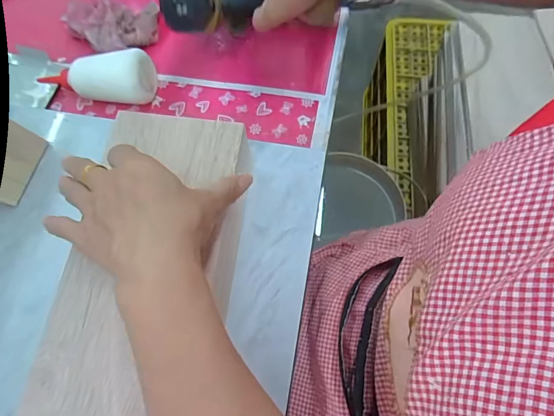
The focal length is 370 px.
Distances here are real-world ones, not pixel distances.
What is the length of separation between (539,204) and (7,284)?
471 millimetres

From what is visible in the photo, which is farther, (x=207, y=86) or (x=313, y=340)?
(x=207, y=86)

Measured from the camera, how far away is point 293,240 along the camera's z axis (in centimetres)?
40.6

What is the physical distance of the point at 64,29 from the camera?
0.553 metres

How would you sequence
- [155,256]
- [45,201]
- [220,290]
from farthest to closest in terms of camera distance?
1. [45,201]
2. [220,290]
3. [155,256]

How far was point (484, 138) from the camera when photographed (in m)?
0.599

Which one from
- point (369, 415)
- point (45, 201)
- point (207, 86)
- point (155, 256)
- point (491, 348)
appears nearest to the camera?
point (491, 348)

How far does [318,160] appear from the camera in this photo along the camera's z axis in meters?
0.443

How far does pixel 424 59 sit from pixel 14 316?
1.030 metres

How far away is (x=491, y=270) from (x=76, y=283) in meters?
0.300

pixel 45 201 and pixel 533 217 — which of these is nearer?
pixel 533 217

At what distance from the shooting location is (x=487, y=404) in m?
0.150

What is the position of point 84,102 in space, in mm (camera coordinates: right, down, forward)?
(-260, -142, 500)

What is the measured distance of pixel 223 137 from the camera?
0.348 m

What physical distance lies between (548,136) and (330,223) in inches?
24.15

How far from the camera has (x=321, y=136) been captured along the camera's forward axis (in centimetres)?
46.1

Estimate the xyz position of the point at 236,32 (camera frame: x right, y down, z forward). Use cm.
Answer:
(-5.7, -24.6, 51.8)

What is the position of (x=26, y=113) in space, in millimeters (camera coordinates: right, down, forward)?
(-329, -124, 485)

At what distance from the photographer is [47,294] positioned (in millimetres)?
382

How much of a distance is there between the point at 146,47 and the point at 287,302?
40.7 centimetres

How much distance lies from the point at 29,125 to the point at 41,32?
0.606 ft

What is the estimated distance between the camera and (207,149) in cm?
34.5

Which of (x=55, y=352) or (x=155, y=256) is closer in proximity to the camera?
(x=155, y=256)
